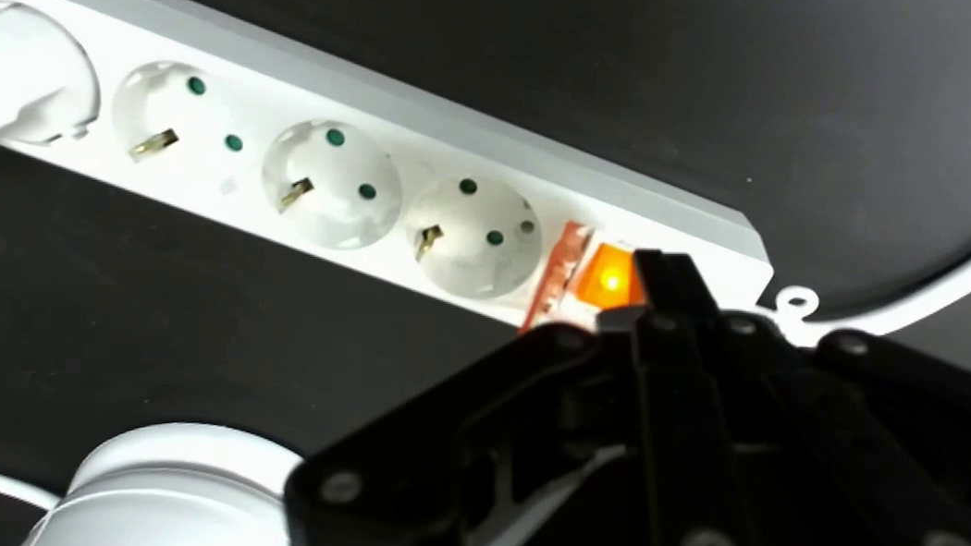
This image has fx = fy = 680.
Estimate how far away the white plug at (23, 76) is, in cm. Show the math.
True size ~ 3.7 cm
Edge pixels: (23, 3), (23, 140)
Size in the image = 140 - 3 = 137 px
Distance = focal length * true size / size in the image = 680 * 3.7 / 137 = 18.4 cm
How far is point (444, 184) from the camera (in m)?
0.205
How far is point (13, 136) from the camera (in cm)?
18.5
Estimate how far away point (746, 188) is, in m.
0.227
